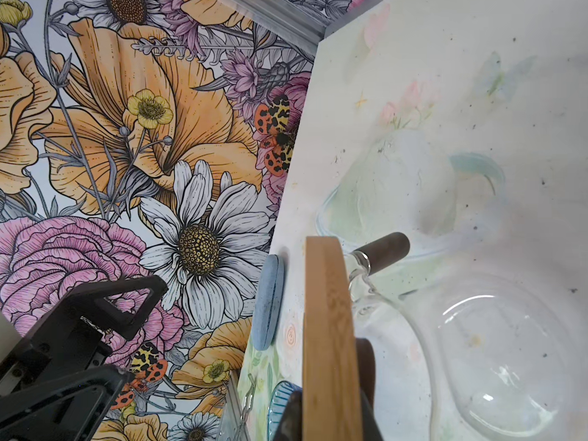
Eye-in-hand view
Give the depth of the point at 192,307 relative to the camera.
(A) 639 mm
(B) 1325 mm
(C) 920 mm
A
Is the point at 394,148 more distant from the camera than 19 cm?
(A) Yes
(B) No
A
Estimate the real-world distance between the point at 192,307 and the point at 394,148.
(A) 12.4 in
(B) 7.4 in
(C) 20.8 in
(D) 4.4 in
C
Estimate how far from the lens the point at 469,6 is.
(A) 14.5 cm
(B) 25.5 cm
B
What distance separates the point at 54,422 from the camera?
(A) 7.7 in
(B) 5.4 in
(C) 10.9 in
A
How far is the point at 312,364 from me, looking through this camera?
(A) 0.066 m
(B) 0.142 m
A
